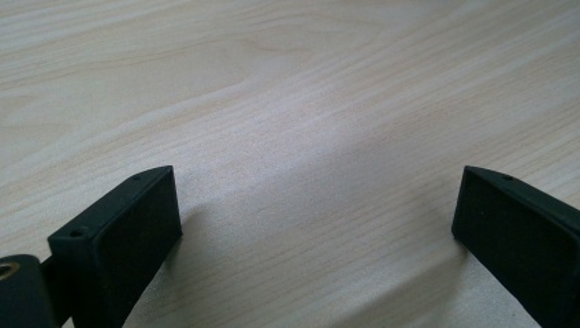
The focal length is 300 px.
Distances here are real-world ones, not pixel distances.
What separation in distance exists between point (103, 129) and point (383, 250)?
0.15m

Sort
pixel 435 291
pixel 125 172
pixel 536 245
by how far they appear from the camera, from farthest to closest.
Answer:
1. pixel 125 172
2. pixel 435 291
3. pixel 536 245

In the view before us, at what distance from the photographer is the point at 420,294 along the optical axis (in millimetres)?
115

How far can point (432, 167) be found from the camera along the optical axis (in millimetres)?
142

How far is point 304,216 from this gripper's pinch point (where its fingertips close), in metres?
0.02

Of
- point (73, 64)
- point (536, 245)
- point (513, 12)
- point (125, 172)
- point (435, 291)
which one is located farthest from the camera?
point (513, 12)

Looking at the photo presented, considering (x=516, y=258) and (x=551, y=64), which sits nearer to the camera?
(x=516, y=258)

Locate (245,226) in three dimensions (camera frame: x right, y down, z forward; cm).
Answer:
(-1.9, 2.7, 12.8)

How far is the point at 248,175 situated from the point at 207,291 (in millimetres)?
52

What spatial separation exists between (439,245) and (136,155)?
0.475 ft

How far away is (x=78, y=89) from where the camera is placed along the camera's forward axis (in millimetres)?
164

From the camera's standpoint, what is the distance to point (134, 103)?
0.16 meters

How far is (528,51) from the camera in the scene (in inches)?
7.10

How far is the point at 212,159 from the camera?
0.14 meters

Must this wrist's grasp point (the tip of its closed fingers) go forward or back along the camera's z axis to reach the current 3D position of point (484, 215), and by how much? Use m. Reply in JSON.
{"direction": "back", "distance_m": 0.026}

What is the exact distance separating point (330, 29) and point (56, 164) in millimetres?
169

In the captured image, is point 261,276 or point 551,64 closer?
point 261,276

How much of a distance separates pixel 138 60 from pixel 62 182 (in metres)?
0.08

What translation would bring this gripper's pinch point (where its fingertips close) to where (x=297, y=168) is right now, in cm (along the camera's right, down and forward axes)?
(-0.6, -0.5, 2.8)

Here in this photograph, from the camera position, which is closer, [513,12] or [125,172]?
[125,172]

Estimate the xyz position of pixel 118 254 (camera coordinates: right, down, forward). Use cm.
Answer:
(-3.9, 2.1, 6.8)

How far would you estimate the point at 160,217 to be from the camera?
0.282ft

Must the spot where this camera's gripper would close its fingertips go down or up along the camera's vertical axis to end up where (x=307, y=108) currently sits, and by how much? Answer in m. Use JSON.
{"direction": "up", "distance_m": 0.037}

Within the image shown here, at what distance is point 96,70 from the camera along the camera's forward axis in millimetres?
171

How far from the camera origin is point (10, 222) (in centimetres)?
12.8

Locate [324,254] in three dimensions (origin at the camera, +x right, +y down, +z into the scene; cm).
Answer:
(1.4, 3.7, 12.2)

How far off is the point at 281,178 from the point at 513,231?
0.290ft
